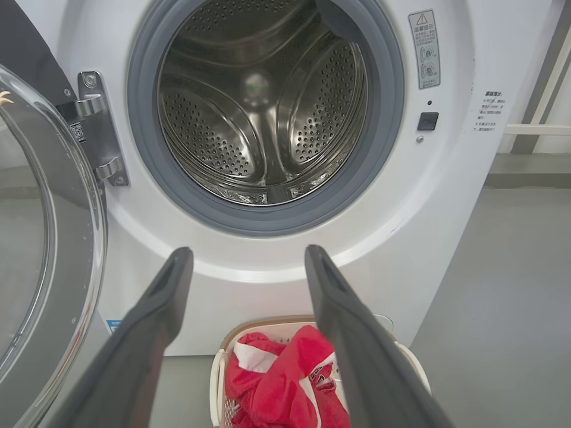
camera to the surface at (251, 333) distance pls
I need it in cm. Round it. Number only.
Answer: 49
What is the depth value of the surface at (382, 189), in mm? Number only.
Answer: 431
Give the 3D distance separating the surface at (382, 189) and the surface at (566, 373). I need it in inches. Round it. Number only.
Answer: 22
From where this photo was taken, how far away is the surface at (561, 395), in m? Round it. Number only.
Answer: 0.57
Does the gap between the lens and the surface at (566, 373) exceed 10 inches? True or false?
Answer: True
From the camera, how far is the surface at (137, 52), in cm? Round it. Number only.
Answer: 30
